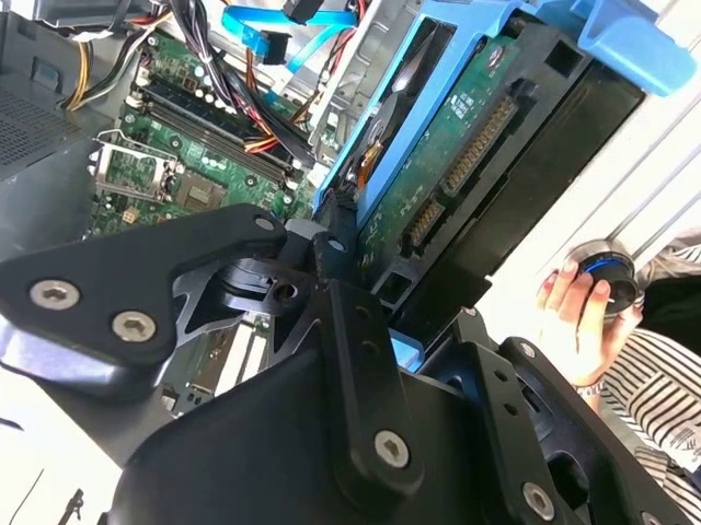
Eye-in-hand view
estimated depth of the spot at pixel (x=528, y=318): 512 millimeters.
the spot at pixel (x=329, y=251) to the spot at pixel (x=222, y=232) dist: 32 millimeters.
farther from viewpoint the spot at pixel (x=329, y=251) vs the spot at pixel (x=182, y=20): The spot at pixel (x=182, y=20).
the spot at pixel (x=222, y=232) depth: 97 millimeters.
